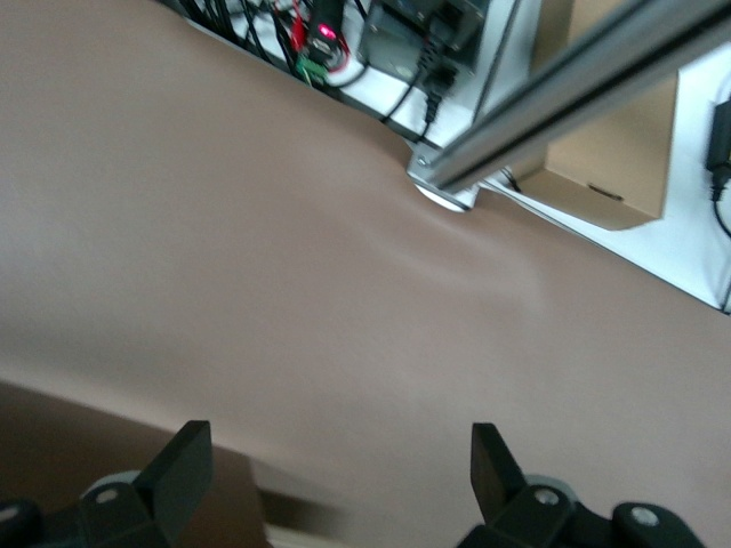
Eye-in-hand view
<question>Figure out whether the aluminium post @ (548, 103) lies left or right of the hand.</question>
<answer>My answer: right.</answer>
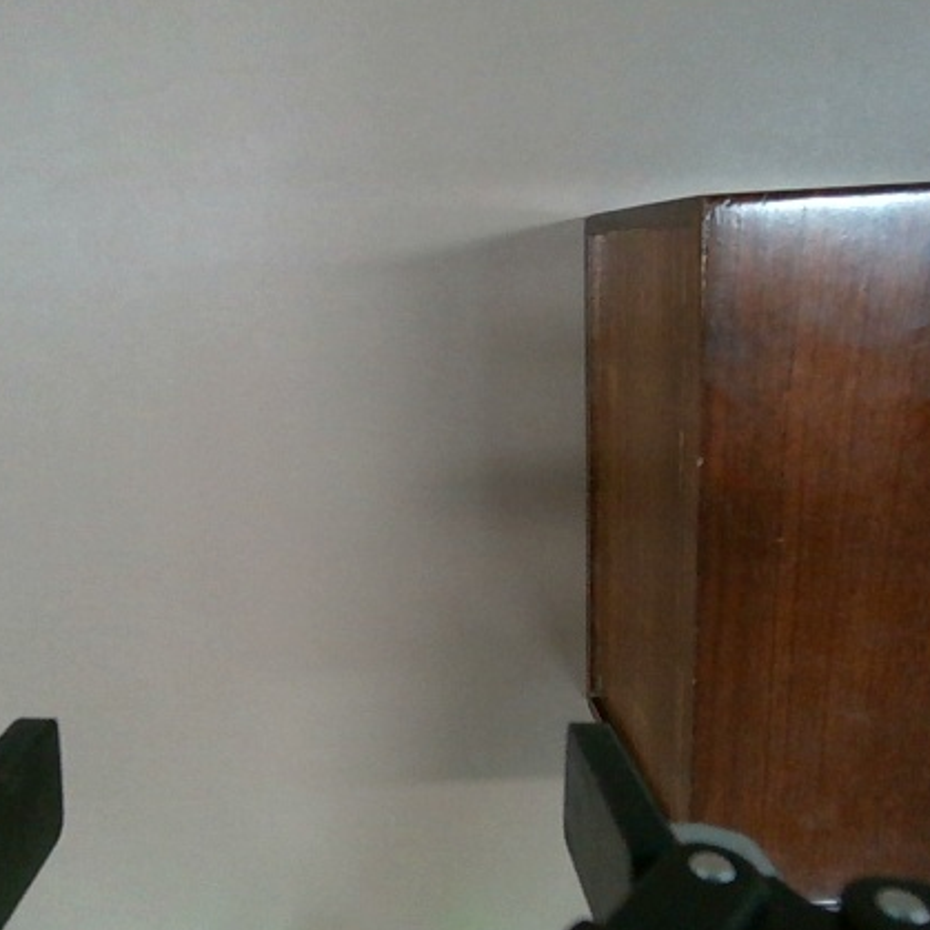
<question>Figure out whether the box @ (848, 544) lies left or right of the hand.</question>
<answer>My answer: right.</answer>
